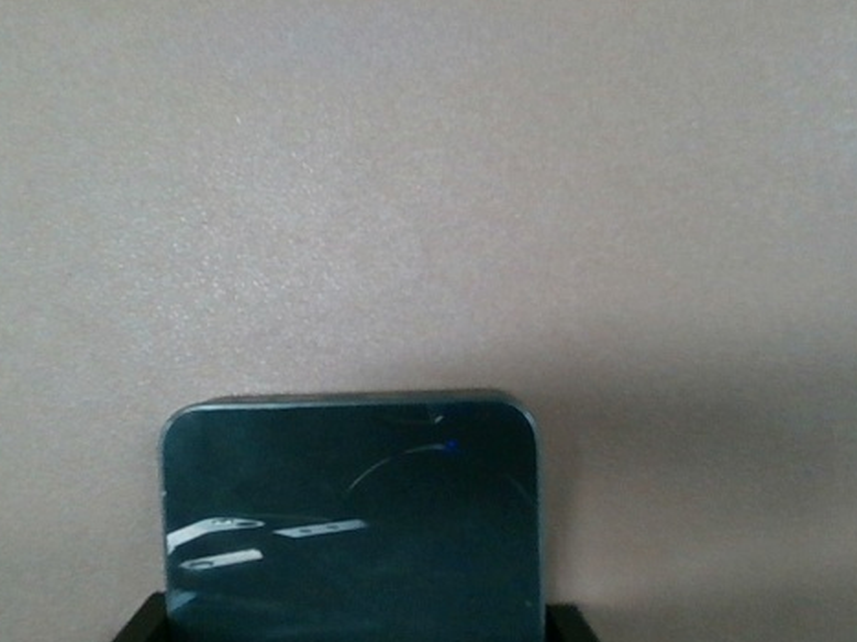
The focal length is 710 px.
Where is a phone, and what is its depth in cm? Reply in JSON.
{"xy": [353, 549], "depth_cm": 13.4}
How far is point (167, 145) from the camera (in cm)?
15.4
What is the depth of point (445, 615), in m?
0.134
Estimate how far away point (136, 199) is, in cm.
15.5
